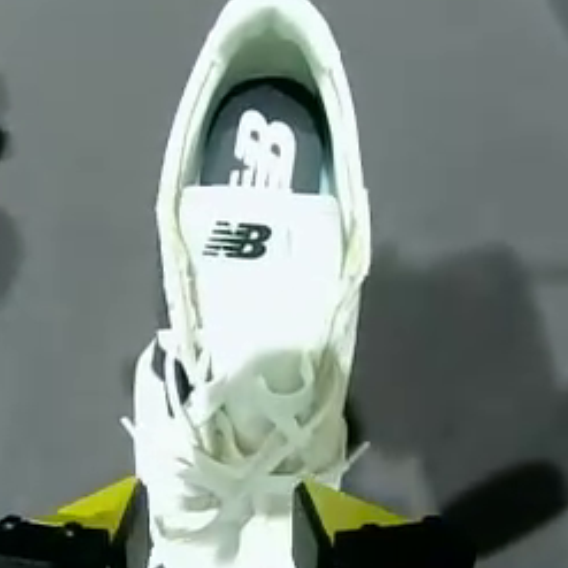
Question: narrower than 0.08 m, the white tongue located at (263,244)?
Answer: Yes.

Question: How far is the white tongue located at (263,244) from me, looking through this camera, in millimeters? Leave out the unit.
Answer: 177

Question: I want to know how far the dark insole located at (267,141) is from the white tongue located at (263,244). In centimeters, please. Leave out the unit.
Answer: 7.6

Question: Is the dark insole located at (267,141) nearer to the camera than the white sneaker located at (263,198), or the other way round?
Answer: white sneaker

